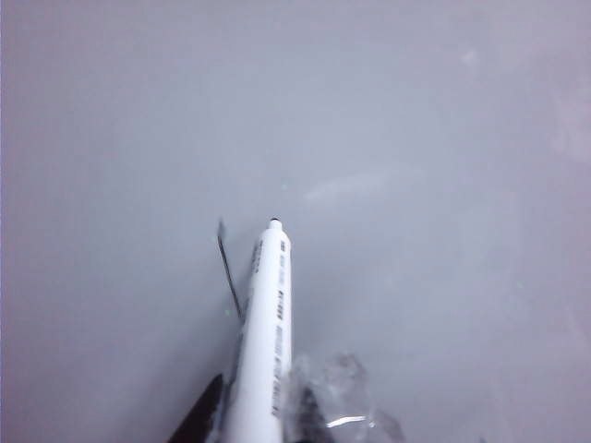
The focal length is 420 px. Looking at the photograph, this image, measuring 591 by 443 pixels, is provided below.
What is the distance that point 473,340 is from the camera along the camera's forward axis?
0.652 ft

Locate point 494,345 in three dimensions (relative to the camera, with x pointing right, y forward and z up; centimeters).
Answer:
(9.1, 19.8, -5.9)

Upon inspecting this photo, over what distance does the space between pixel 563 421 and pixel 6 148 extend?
12.46 inches

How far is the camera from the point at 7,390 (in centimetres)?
26.1

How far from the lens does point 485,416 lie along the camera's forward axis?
7.92 inches

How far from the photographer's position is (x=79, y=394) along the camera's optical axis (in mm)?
251

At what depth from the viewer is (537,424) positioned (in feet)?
0.654

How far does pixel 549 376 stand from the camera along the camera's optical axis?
195mm

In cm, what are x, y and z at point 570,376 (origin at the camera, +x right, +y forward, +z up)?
(12.4, 19.3, -7.2)

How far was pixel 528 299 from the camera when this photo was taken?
19.1 cm

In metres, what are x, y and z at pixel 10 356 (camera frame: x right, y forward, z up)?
(-0.177, 0.257, -0.083)

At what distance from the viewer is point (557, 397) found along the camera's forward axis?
19.6 centimetres

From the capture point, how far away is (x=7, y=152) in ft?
0.757
